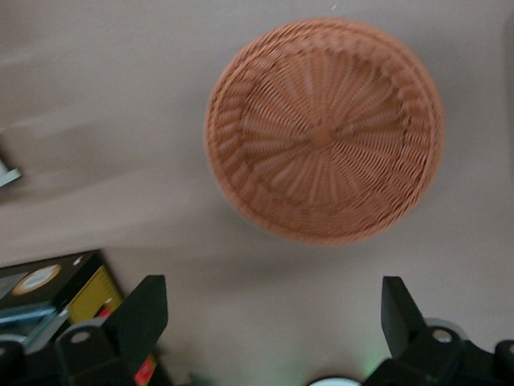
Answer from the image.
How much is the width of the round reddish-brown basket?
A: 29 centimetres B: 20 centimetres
A

